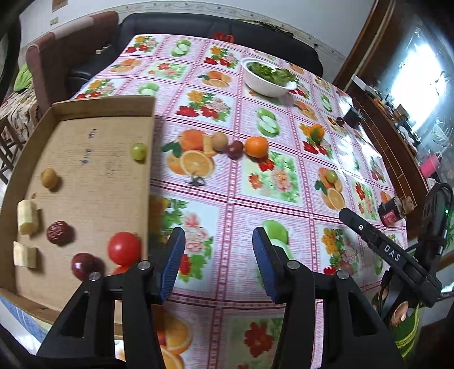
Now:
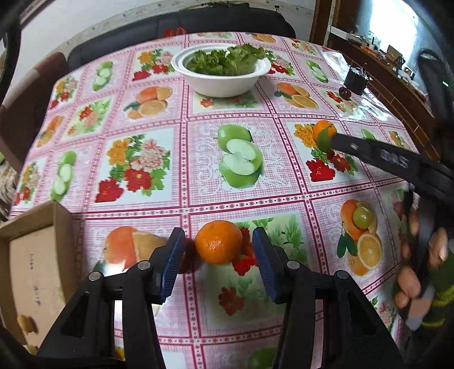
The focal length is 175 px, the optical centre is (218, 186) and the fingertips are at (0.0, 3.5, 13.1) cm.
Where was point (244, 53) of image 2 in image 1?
[284, 74]
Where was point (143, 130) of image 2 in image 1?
[213, 92]
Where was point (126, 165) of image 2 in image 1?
[201, 104]
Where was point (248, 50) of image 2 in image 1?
[286, 74]
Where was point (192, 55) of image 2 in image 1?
[252, 63]
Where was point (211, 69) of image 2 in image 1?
[263, 76]
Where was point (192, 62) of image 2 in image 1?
[251, 67]
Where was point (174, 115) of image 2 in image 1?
[233, 93]
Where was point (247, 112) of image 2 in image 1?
[275, 106]
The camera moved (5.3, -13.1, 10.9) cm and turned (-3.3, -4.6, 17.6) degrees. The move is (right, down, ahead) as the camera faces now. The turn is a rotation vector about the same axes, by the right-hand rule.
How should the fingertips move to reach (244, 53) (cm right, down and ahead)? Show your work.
Match in image 1: (284, 74)
Lens distortion: too large to triangulate
Depth: about 19.6 cm
Right of the camera: about 3.7 cm
Down from the camera: about -19.1 cm
Offset = (right, down, depth) - fingertips = (3.7, -19.1, 19.6) - (0.0, 3.5, 13.1) = (3.7, -22.6, 6.5) cm
Between the fingers? no
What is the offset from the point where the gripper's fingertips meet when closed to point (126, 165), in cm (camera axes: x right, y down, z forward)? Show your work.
Match in image 1: (201, 104)
Lens distortion: too large to triangulate
Depth: about 18.3 cm
Right of the camera: about -10.7 cm
Down from the camera: about -2.4 cm
Offset = (right, down, depth) - fingertips = (-10.7, -2.4, 18.3) - (0.0, 3.5, 13.1) = (-10.7, -5.9, 5.2) cm
Between the fingers? no
